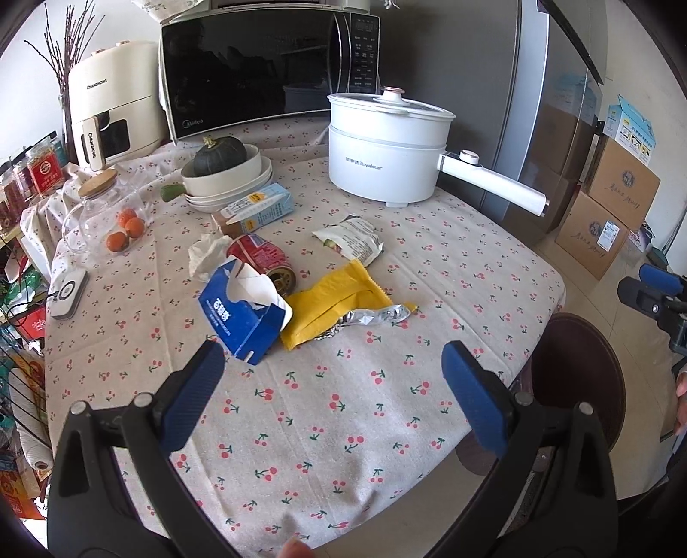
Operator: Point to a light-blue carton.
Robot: (257, 210)
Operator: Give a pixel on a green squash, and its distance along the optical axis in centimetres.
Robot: (220, 155), 38 cm
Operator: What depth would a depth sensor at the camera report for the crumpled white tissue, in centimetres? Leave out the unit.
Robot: 31
